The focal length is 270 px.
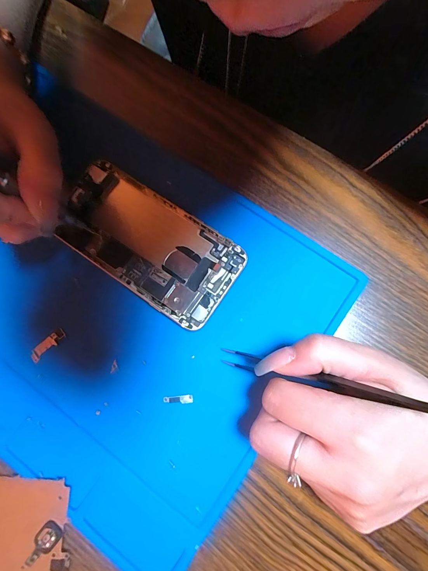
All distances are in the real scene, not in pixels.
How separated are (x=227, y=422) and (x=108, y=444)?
0.075 metres

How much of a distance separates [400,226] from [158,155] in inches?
7.25

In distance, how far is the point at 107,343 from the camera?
183mm

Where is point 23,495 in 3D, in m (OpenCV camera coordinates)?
(-0.114, 0.126, 0.164)

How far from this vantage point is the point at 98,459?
0.168 m

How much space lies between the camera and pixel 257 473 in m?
0.166

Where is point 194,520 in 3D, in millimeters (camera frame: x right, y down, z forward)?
(-11, 137, 160)

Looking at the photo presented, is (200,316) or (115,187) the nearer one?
(200,316)

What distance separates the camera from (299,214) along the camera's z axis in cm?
19.9

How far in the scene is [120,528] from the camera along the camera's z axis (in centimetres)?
16.1

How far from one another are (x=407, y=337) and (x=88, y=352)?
0.211 m

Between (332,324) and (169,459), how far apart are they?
133mm

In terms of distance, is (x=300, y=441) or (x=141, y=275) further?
(x=141, y=275)

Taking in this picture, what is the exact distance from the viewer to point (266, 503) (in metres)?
0.163

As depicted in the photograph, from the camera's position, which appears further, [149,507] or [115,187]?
[115,187]

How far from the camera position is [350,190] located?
0.202m

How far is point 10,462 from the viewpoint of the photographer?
0.170 m

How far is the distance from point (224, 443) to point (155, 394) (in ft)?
0.172

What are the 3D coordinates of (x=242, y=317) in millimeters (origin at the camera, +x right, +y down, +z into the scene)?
(19, 22, 183)

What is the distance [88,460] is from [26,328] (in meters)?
0.095

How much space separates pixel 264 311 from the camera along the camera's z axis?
18.6 cm
